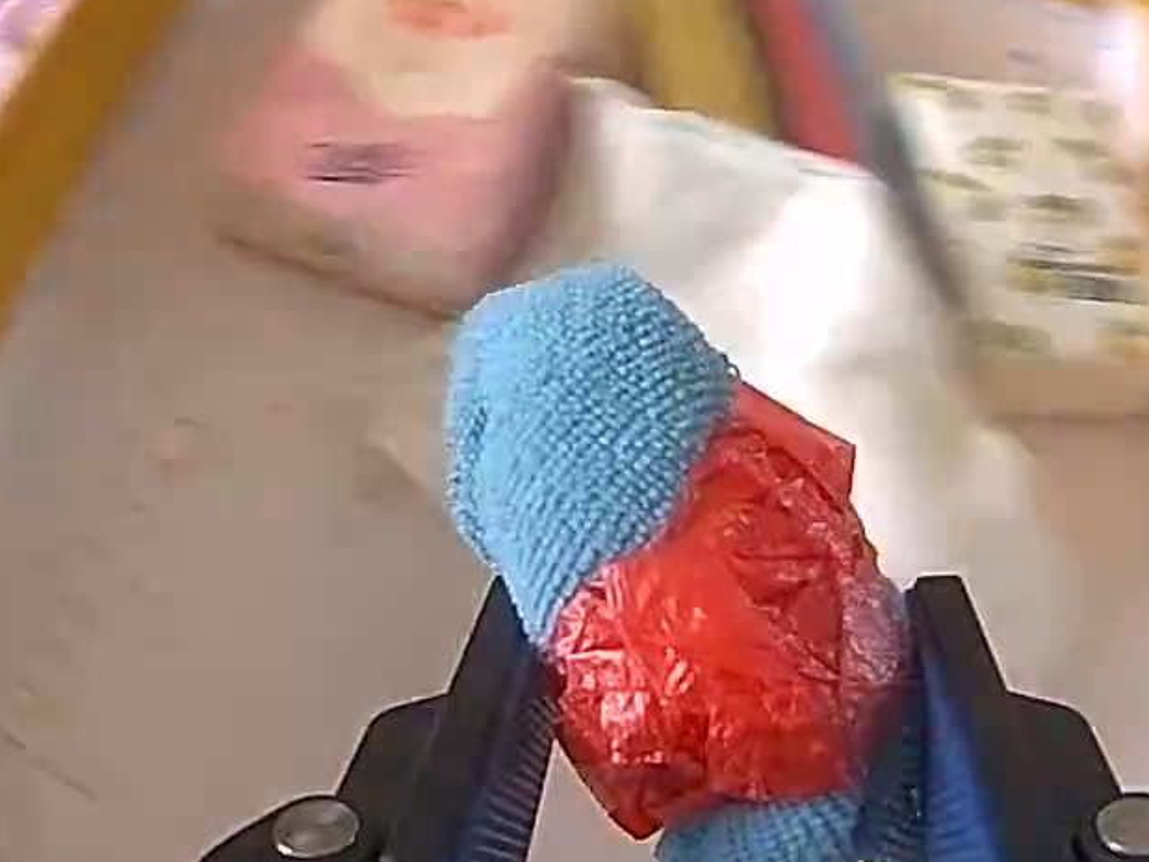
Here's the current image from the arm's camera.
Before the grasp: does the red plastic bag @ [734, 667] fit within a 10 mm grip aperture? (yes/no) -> no
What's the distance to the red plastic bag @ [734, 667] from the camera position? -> 0.093 m
